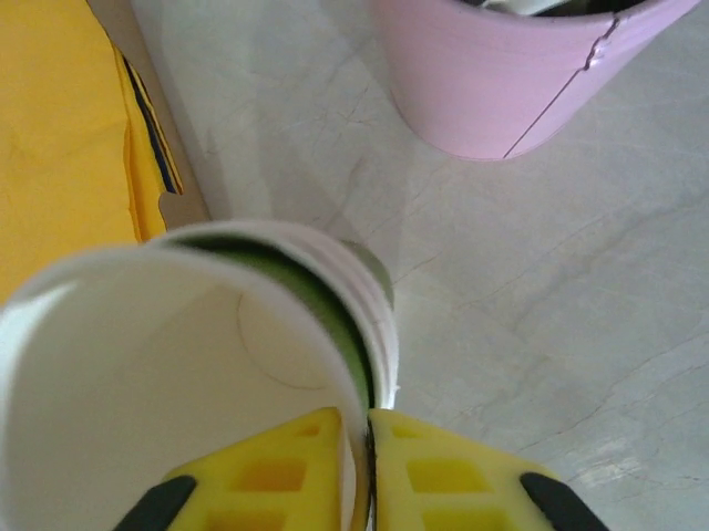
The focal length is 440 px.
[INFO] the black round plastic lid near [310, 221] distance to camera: No black round plastic lid visible.
